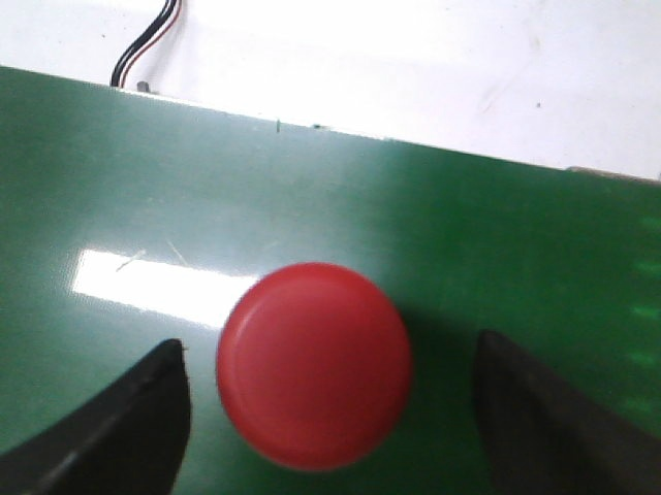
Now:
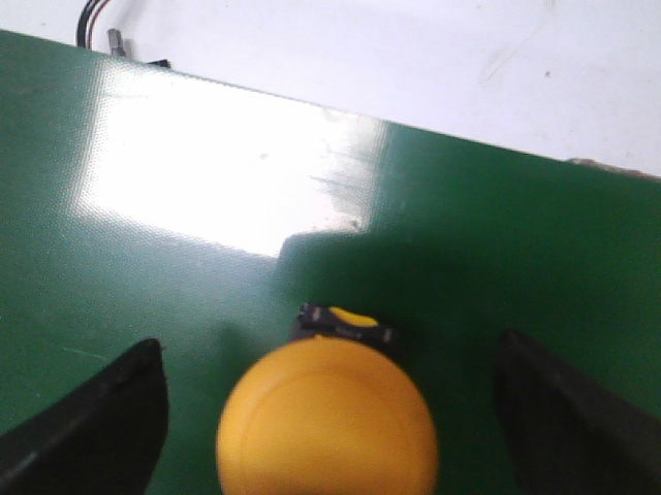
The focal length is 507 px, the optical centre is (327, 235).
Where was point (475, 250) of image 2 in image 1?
[490, 250]
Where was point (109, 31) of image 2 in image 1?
[139, 83]
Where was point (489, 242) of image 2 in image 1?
[502, 243]
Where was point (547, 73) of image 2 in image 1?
[539, 104]
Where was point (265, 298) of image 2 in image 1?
hidden
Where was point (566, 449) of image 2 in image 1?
on the gripper
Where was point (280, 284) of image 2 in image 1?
hidden
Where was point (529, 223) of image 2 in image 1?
[537, 223]
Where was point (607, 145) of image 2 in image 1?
[600, 165]
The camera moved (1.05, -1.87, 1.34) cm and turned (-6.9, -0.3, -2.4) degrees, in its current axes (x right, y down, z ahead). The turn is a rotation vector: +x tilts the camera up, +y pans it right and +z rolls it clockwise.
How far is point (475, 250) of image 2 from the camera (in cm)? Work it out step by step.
In image 1: (490, 250)
Lens distortion: small
Corrected for the turn = (490, 250) rotated by (6.9, 0.3, 2.4) degrees = (494, 196)
Shift in y = 196 - 250 = -54 px
Pixels from centre = 196 - 235 = -39 px
Depth = (focal length * move down - pixels from centre * move ahead) / shift = (507 * (-1.87) - (-39) * 1.34) / (-54) = (-948.09 - (-52.26)) / (-54) = -895.83 / (-54) = 16.6 cm
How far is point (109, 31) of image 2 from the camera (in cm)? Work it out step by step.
In image 1: (139, 83)
Lens distortion: small
Corrected for the turn = (139, 83) rotated by (6.9, 0.3, 2.4) degrees = (142, 6)
Shift in x = 142 - 109 = 33 px
Pixels from centre = 142 - 327 = -185 px
Depth = (focal length * move right - pixels from centre * move ahead) / shift = (507 * 1.05 - (-185) * 1.34) / 33 = (532.35 - (-247.9)) / 33 = 780.25 / 33 = 23.6 cm
